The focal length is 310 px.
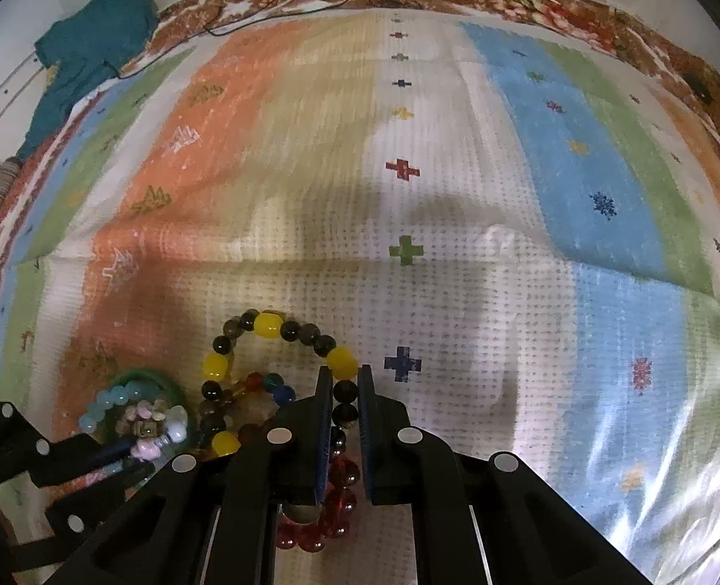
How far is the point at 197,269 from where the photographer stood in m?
0.16

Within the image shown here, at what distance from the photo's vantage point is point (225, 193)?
0.18m

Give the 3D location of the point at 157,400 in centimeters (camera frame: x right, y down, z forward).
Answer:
(-10.5, 5.6, 12.8)

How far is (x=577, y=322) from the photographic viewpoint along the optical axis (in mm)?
124

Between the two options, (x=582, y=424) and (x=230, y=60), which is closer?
(x=582, y=424)

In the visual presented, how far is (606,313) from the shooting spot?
123mm

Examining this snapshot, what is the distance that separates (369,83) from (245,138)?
0.11 meters

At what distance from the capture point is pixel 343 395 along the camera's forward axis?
0.372 ft

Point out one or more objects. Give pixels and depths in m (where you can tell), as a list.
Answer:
- teal garment (90, 52)
- yellow bracelet (271, 328)
- striped cloth (451, 217): 0.149 m

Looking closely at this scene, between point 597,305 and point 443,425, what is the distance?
0.10m

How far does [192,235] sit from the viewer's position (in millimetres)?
169

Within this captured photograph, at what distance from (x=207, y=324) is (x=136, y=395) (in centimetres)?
6.2

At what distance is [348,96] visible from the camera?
0.21 m

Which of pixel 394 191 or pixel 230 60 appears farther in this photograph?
pixel 230 60

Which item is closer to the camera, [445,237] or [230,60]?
[445,237]

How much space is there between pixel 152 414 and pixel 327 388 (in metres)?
0.10

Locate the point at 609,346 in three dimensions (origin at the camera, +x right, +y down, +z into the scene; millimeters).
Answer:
(130, 26, 119)

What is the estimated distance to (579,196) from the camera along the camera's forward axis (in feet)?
0.52
